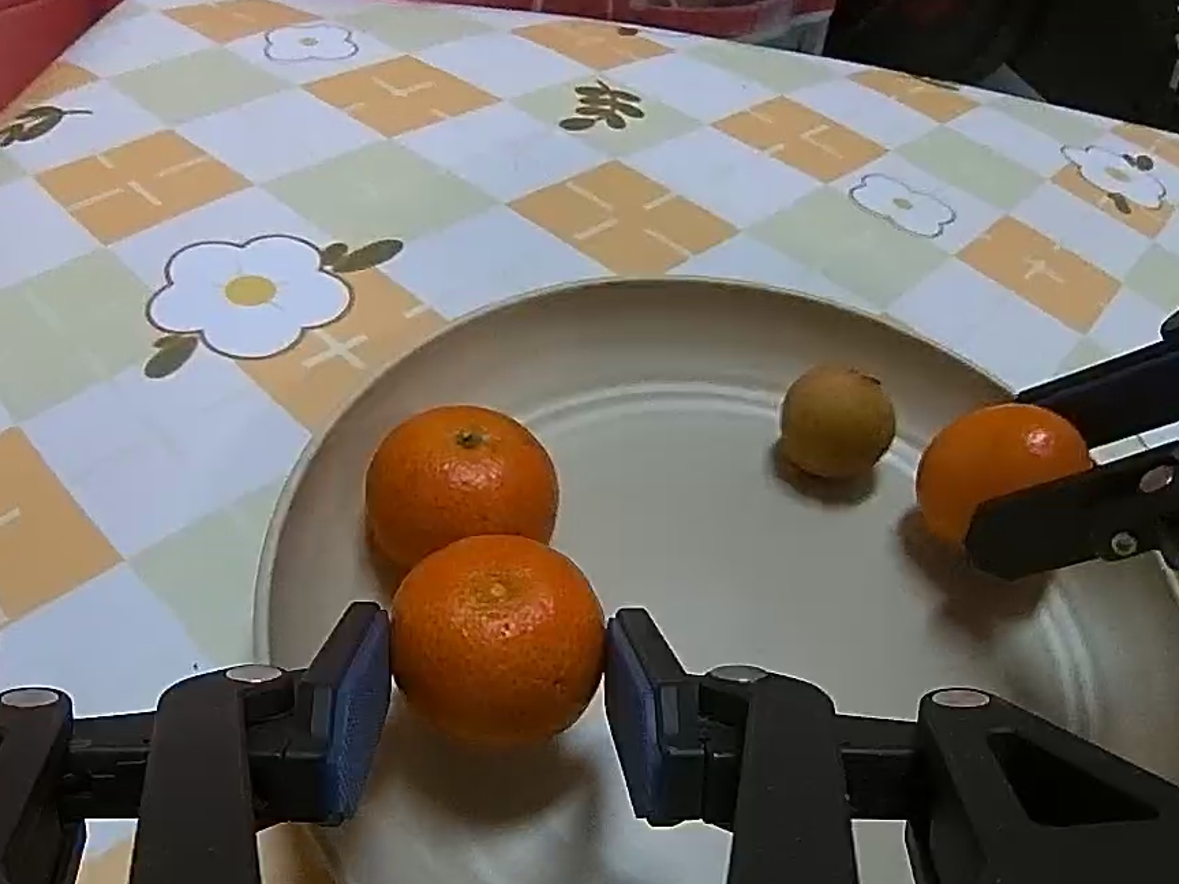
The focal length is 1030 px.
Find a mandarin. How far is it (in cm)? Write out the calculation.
Location: (493, 621)
Edges: (497, 535), (497, 745)
Size in pixels = 745 - 535 = 210 px
True size ≈ 3.3 cm
Distance from the camera = focal length × true size / size in pixels = 1030 × 3.3 / 210 = 16.2 cm
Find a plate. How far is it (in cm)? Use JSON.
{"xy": [651, 386], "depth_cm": 24.8}
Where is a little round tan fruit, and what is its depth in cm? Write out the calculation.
Location: (834, 423)
Edges: (835, 479), (841, 365)
Size in pixels = √((841 - 835)² + (479 - 365)²) = 114 px
True size ≈ 2.7 cm
Distance from the camera = focal length × true size / size in pixels = 1030 × 2.7 / 114 = 24.4 cm
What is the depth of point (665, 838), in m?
0.17
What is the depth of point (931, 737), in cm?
8.9
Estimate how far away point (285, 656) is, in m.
0.17
